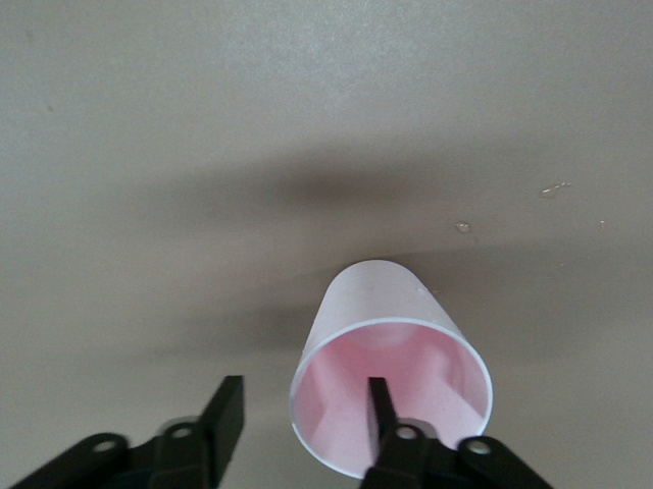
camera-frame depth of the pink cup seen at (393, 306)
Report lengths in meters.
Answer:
Maybe 0.145 m.
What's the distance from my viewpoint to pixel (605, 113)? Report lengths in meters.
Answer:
The depth is 0.187 m.
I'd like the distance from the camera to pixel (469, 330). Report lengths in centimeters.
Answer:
It's 22.9 cm away.
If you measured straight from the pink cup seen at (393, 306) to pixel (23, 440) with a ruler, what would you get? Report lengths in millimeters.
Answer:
It's about 281 mm.
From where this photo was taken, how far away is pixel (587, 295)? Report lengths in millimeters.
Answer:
Looks like 220 mm.
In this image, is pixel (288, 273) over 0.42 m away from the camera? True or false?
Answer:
false
